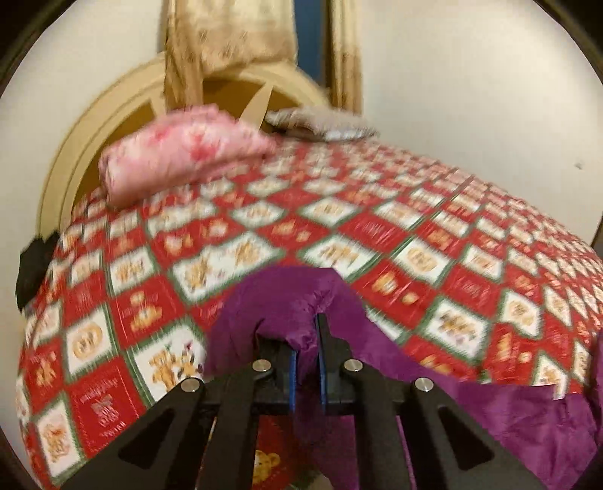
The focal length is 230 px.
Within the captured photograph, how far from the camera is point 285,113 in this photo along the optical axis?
0.881 metres

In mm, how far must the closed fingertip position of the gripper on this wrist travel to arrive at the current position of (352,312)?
44

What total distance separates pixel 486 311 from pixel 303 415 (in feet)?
0.963

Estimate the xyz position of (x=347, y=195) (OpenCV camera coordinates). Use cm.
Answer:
(10.5, -14.8, 53.3)

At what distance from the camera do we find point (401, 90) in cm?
108.3

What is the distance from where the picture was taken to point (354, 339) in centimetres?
14.5

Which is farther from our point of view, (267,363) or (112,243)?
(112,243)

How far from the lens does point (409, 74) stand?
992 millimetres

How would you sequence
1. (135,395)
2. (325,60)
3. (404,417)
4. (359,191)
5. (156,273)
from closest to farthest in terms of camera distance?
(404,417)
(135,395)
(156,273)
(359,191)
(325,60)

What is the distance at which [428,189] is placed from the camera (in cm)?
61.5

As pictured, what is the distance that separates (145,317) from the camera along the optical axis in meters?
0.225

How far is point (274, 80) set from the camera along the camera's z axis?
0.804 metres

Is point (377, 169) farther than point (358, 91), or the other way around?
point (358, 91)

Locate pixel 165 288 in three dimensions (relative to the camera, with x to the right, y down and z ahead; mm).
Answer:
(-179, 41, 267)

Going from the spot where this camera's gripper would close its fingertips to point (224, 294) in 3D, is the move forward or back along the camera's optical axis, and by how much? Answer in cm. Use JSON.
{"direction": "forward", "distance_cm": 13.8}

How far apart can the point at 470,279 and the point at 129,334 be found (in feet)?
1.557

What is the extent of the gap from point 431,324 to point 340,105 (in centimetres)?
126.7

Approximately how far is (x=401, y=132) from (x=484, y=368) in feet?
4.775

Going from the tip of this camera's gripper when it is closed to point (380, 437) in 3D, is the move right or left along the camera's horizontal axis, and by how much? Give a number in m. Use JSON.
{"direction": "right", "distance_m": 0.020}

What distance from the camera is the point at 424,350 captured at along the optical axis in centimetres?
21.3

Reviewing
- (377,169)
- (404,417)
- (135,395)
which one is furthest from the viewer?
(377,169)

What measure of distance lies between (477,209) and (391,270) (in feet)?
1.570

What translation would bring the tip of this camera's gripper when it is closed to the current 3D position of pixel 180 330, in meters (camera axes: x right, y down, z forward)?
(-0.131, 0.043, 0.087)

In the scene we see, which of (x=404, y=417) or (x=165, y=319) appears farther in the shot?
(x=165, y=319)

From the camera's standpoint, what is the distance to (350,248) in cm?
36.0

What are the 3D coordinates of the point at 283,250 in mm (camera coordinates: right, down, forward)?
(-29, -11, 352)

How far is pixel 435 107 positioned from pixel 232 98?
1.126 meters
